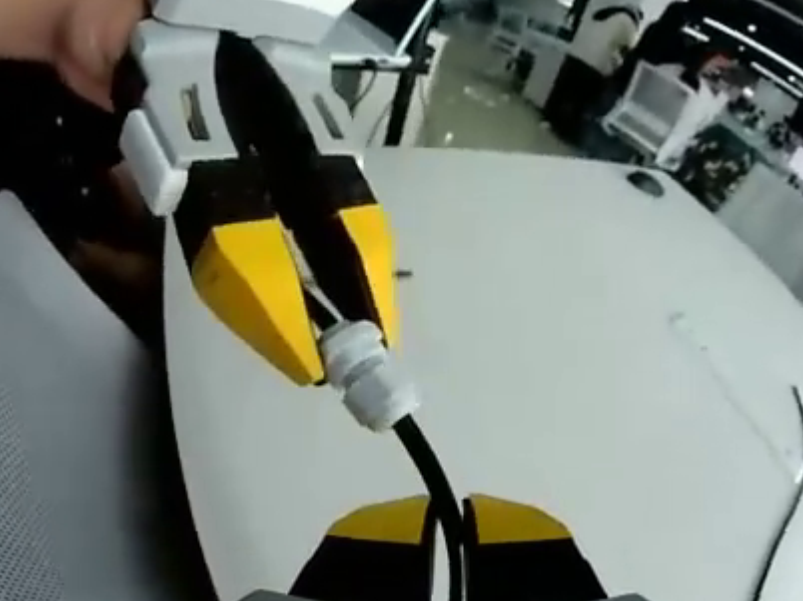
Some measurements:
Q1. narrower than 1.2 inches, the gland at pixel (372, 376)? Return a boolean.
A1. true

Q2. Give me the depth of the gland at pixel (372, 376). Roughly is fine.
A2. roughly 4 inches

